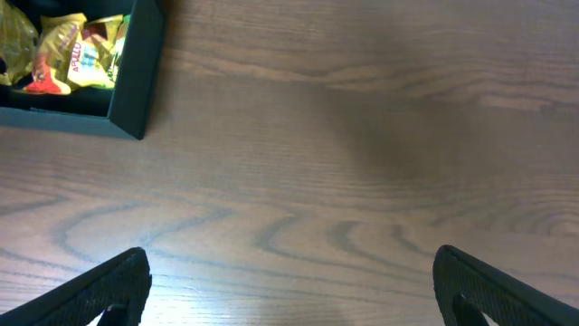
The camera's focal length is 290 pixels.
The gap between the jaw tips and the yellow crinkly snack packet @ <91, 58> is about three hundred seventy-three millimetres.
